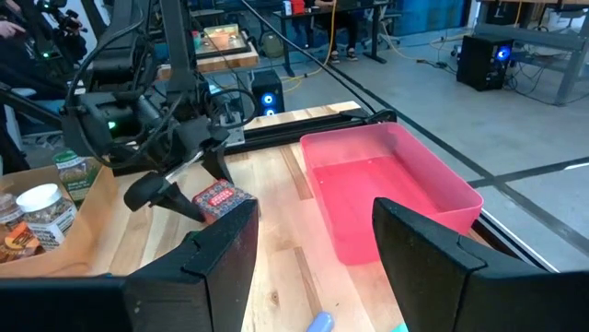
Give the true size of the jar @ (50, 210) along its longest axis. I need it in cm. 7.6 cm.
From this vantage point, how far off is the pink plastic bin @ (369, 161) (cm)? 60.3 cm.
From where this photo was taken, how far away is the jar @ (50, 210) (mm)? 386 mm.
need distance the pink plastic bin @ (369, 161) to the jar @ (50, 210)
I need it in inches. 20.5 in.
